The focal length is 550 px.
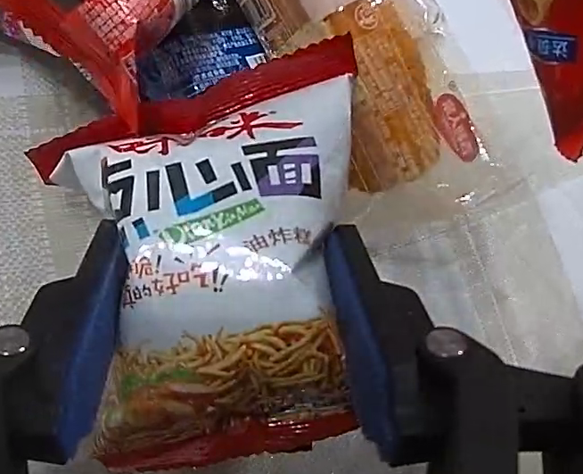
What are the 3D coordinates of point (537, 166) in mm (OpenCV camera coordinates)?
(164, -39, 336)

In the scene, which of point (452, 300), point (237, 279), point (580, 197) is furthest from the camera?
point (580, 197)

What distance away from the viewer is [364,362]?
0.294 feet

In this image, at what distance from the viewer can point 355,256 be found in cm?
10.9

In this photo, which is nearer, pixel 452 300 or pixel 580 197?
pixel 452 300

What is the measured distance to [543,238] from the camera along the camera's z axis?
313 millimetres

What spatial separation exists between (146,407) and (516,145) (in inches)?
11.62

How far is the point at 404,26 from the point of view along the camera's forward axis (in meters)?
0.189

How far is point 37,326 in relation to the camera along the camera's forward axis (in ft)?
0.275

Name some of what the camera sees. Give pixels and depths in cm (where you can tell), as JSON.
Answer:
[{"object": "blue packet", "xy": [201, 58], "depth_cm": 18.4}, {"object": "orange see-through packet", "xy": [332, 7]}]

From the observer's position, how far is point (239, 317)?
0.109m

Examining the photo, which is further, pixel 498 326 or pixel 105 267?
pixel 498 326

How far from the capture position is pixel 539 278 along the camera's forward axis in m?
0.300

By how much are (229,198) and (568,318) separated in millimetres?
266

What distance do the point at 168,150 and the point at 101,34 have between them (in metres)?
0.041

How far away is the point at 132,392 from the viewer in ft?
0.356

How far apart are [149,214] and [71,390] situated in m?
0.052

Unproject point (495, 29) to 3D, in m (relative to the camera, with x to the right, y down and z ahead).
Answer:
(0.158, -0.148, 0.374)
